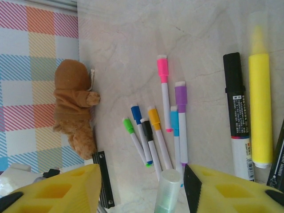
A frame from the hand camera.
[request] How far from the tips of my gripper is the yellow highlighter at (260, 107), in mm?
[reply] 121mm away.
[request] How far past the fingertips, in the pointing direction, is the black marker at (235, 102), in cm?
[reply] Looks like 8.1cm.
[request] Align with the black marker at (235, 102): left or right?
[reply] That's right.
